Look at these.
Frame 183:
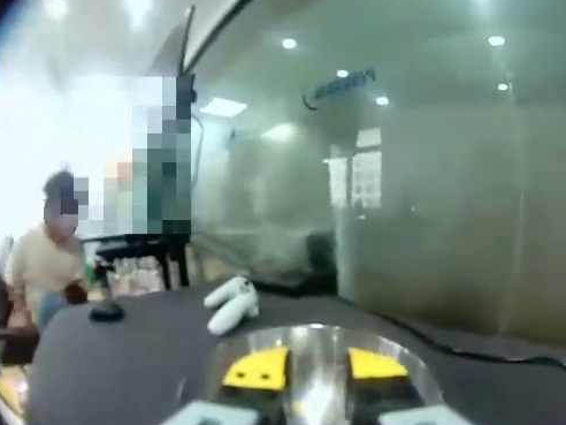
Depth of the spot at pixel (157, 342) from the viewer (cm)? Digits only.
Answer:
34.3
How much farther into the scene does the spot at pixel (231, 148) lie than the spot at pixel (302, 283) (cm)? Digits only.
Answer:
44.3
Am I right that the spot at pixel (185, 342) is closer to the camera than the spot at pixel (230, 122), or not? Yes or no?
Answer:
Yes.
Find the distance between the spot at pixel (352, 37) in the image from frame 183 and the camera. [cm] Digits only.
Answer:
50.5
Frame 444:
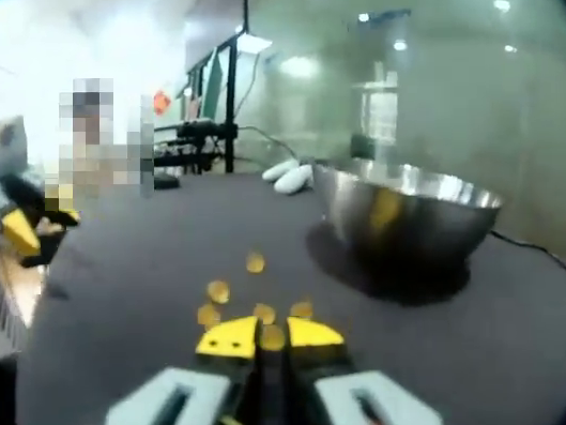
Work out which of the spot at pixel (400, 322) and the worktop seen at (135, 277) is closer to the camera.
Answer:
spot at pixel (400, 322)
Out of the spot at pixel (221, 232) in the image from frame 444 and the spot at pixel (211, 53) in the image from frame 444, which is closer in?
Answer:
spot at pixel (221, 232) in the image from frame 444
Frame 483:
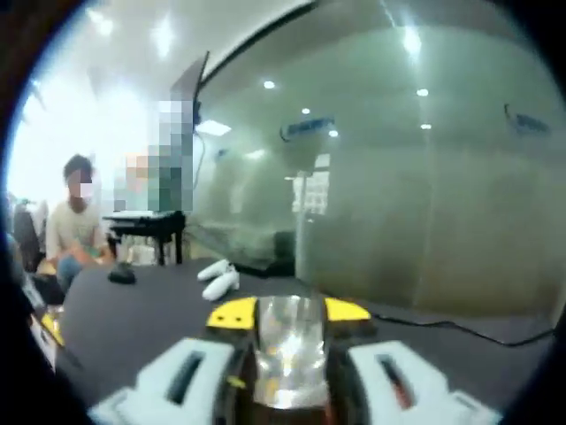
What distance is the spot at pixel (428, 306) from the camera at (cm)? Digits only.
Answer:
34.1
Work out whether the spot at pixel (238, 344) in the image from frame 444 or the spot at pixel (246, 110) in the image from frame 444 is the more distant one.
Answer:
spot at pixel (246, 110) in the image from frame 444
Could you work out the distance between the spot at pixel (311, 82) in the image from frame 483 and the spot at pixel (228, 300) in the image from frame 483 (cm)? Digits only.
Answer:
79.1
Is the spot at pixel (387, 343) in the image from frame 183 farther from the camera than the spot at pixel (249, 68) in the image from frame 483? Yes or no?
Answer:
No.
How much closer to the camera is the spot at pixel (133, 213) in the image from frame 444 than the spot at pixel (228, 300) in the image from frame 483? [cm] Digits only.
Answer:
8.6
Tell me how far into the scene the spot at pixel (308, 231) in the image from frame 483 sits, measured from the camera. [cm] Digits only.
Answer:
62.6
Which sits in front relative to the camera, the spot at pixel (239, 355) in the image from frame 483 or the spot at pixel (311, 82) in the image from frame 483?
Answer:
spot at pixel (239, 355) in the image from frame 483
